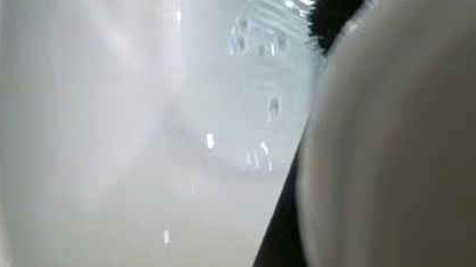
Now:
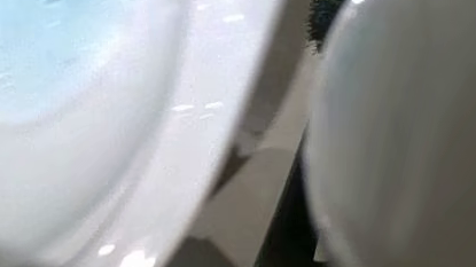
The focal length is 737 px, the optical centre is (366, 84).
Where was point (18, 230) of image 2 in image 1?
out of view
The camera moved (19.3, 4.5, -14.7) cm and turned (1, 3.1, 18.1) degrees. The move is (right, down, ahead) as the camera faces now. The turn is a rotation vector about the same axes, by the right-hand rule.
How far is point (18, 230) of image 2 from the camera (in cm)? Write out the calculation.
Same point in image 1: out of view, so can't triangulate
Estimated depth: about 53.8 cm
